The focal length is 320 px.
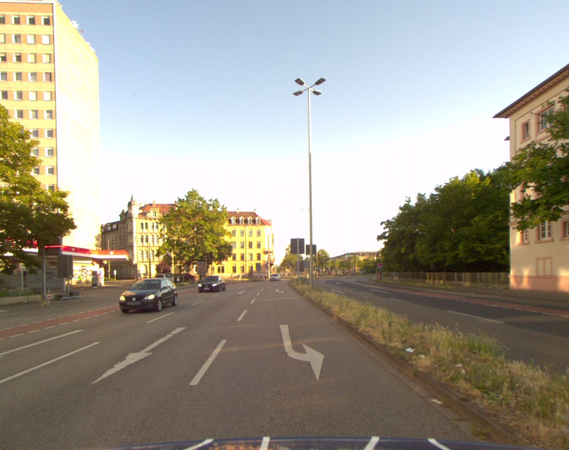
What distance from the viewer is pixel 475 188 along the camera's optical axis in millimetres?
32640

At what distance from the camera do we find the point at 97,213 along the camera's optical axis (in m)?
58.3

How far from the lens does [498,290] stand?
24089 mm

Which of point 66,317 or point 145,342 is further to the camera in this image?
point 66,317

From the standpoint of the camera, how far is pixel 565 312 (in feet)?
42.5

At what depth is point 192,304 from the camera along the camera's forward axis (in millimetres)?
17295

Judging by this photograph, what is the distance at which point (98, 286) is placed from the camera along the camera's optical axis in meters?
36.8

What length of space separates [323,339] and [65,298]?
20.8 metres

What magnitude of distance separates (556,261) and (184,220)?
46.6m

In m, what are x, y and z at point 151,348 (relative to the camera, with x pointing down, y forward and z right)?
(2.82, 6.90, -3.08)

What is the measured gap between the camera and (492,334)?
8.09m

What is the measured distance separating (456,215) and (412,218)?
615 cm

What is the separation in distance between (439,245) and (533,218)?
46.5ft

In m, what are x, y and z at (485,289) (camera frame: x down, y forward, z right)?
(5.12, 25.75, 15.62)

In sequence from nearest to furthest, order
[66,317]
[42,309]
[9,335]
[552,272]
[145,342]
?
[145,342], [9,335], [66,317], [42,309], [552,272]

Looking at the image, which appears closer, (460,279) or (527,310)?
(527,310)

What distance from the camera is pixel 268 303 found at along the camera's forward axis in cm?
1637

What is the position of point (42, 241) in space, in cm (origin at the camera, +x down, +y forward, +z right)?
(93, 1728, -1354)

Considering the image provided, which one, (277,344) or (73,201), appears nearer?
(277,344)

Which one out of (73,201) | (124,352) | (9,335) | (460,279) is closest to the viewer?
(124,352)

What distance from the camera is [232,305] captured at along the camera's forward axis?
16079 millimetres

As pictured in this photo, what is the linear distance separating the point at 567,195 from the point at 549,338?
12690mm

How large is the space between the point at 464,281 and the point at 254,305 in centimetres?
2357
